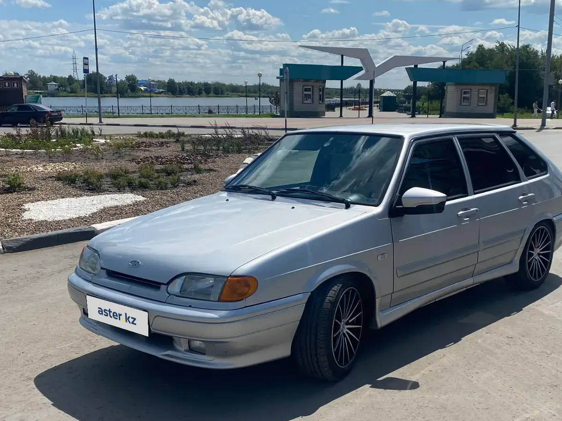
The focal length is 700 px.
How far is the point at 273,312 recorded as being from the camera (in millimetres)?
3925

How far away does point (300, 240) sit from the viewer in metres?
4.12

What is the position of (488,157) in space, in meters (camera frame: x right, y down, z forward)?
(1.76, -0.45, 5.82)

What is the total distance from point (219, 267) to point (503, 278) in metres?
3.69

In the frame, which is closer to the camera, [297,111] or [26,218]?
[26,218]

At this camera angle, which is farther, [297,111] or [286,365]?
[297,111]

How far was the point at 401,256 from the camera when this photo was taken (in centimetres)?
469

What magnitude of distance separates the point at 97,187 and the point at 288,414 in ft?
29.7

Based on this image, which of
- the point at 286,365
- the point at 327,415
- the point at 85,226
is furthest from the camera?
the point at 85,226

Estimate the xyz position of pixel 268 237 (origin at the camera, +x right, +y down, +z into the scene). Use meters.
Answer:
(-0.07, 0.16, 4.17)

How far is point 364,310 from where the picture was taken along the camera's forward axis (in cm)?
457

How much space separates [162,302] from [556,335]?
302cm

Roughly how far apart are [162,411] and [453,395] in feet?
5.69

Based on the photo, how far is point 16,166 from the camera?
15.7 metres

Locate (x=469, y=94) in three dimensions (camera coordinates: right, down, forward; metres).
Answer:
(16.50, -10.13, 60.32)

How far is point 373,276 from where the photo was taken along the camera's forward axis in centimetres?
446

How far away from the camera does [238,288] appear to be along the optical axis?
3.83 meters

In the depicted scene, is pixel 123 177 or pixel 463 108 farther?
pixel 463 108

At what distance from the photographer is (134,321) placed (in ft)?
13.3

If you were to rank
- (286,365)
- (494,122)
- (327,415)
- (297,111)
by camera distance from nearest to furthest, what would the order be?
(327,415) → (286,365) → (494,122) → (297,111)

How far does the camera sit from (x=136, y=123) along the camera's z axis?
43.0 m

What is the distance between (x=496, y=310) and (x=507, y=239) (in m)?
0.61

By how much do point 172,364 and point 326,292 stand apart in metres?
1.28
